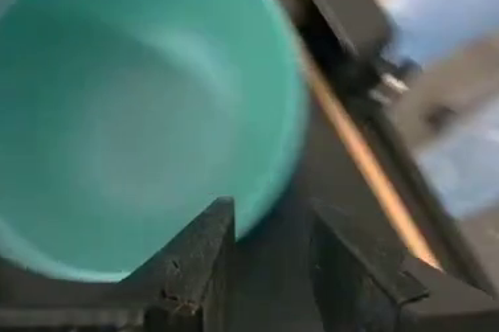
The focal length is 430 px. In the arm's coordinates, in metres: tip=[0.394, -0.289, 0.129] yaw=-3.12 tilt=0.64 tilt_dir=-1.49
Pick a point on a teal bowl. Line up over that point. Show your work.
Teal bowl: at (114, 111)
Where the gripper would land: (260, 242)
Error right in the image: about -0.081 m
Error up in the image: about 0.070 m
Image right, in the arm's axes = (cos(yaw), sin(yaw)) = (cos(-3.12), sin(-3.12)) = (-1.000, -0.022)
Image up, in the arm's axes = (-sin(yaw), cos(yaw)) = (0.022, -1.000)
Move = error right * image right + error up * image up = -0.081 * (-1.000, -0.022) + 0.070 * (0.022, -1.000) = (0.083, -0.068) m
Goal = tip + move = (0.394, -0.289) + (0.083, -0.068) = (0.477, -0.357) m
Distance to move = sqrt(0.083^2 + (-0.068)^2) = 0.107 m
Lined up before the move (within 0.02 m)? 0.107 >= 0.02, so no
